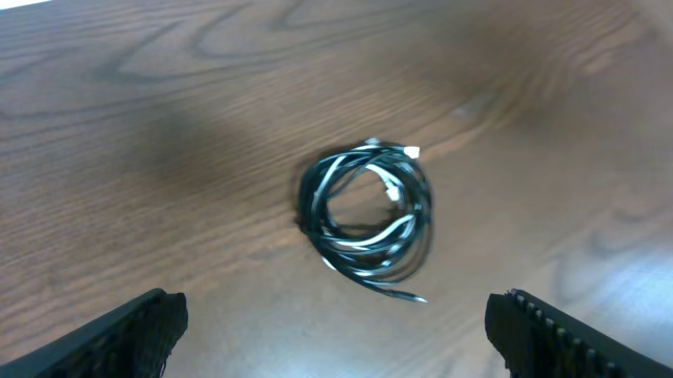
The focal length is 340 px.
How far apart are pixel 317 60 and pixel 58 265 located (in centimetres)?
33.2

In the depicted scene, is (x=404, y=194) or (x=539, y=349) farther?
(x=404, y=194)

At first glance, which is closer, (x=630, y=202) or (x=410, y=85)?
(x=410, y=85)

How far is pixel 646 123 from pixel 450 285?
0.464m

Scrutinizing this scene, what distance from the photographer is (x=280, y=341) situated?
30.6cm

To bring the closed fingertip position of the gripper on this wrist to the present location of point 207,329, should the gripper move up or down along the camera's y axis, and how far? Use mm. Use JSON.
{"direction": "down", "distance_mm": 88}

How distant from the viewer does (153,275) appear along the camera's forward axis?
11.68 inches

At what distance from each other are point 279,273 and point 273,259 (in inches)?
0.55

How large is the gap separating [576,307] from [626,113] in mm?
344

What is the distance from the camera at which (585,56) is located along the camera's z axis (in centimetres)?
56.1

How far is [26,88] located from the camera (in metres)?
0.320

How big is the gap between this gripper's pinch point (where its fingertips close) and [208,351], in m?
0.246

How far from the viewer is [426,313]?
1.145ft

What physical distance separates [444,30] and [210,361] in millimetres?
502

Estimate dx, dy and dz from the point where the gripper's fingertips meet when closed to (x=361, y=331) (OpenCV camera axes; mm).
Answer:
(22, 103, 232)

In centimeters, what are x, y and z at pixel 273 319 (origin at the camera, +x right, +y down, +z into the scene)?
(-5.9, 11.9, 31.0)

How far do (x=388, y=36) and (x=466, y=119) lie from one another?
6.04 inches

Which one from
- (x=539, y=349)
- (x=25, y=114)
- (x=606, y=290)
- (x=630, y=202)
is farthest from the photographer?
(x=630, y=202)

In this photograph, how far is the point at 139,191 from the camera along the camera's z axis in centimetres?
31.7

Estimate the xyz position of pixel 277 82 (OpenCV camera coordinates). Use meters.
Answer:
(-0.071, -0.123, 0.393)

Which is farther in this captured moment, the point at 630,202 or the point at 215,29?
the point at 630,202

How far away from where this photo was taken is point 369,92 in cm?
42.2

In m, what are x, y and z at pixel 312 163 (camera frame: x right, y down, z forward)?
(-0.029, -0.028, 0.371)

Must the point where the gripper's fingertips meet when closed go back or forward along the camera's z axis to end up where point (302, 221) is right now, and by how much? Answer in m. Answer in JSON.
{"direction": "forward", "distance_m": 0.243}

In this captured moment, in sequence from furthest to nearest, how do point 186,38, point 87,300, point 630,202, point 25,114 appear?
point 630,202 > point 186,38 > point 25,114 > point 87,300

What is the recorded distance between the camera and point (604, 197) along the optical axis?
0.467 metres

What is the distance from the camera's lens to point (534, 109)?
1.601ft
